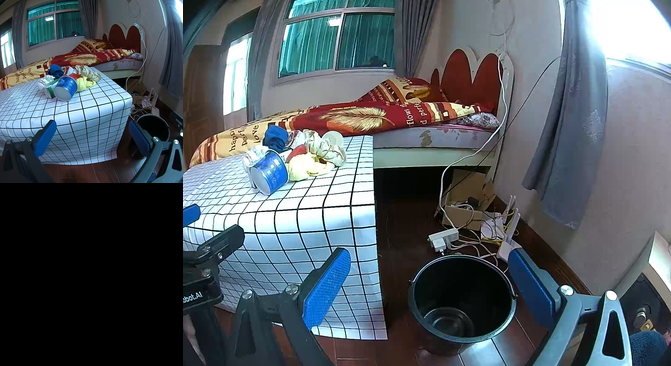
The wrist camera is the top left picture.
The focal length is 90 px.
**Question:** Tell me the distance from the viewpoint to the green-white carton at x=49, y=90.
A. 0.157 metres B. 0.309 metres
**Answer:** B. 0.309 metres

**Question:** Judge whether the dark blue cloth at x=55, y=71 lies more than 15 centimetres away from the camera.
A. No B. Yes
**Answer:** B. Yes

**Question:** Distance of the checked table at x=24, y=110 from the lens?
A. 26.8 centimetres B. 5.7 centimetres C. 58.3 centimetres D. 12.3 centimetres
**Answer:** A. 26.8 centimetres

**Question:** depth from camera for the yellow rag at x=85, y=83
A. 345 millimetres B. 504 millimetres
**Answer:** A. 345 millimetres

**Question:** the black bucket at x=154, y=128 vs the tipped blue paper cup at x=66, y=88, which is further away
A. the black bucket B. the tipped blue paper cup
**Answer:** A. the black bucket

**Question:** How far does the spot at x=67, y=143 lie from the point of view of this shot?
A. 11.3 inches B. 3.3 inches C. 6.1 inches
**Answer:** A. 11.3 inches

